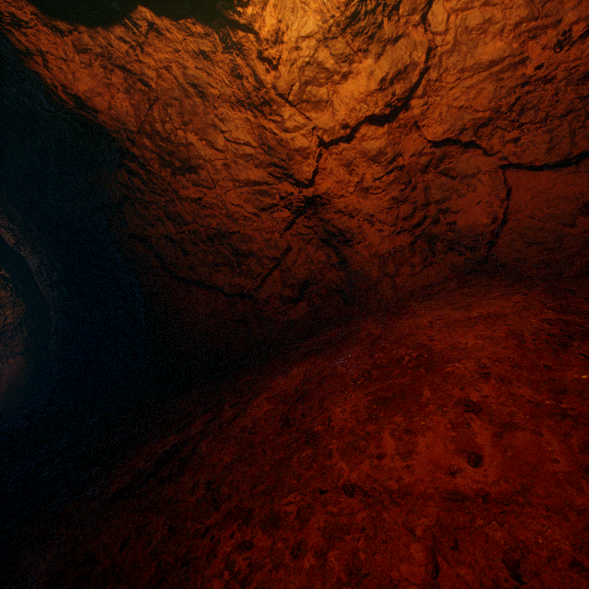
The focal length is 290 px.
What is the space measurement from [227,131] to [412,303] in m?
3.28

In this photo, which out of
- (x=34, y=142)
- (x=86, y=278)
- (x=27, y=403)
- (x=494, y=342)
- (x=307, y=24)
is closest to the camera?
(x=494, y=342)

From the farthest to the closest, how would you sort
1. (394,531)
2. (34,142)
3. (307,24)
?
(34,142), (307,24), (394,531)

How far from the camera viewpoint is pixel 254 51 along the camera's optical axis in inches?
122

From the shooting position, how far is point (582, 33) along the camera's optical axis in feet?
9.21

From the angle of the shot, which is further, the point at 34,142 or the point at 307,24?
the point at 34,142

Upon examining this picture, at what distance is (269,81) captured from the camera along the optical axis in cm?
329

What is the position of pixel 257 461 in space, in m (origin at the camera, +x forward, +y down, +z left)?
(2.01, 1.14, 0.25)

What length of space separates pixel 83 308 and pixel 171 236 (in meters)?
2.81

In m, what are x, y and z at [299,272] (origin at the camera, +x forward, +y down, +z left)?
(4.43, -0.33, -0.08)

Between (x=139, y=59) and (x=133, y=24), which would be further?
(x=139, y=59)

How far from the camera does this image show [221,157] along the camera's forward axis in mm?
4164

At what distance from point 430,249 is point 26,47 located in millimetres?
5262

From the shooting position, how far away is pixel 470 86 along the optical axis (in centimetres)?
329

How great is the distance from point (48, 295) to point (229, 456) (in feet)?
20.8

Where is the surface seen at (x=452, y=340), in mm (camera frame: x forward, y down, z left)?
(2412, 373, -1293)

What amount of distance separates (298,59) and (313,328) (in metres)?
3.33

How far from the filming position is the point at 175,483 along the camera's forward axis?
2043 millimetres

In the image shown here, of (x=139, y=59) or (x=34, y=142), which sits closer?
(x=139, y=59)

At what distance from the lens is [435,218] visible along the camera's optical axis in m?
3.93

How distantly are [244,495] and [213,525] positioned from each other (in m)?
0.21

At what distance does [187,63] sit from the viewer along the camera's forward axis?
3.52m

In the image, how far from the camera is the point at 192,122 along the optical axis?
156 inches
